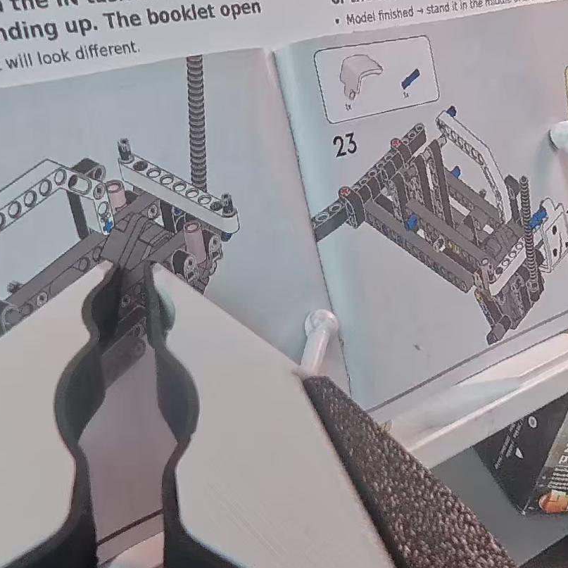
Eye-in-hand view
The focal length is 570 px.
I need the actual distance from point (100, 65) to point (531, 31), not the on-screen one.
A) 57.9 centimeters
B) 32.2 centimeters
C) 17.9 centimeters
C)
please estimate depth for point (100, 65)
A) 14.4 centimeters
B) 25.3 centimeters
A)
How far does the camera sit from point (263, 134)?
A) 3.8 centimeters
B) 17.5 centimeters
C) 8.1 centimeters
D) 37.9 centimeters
B)
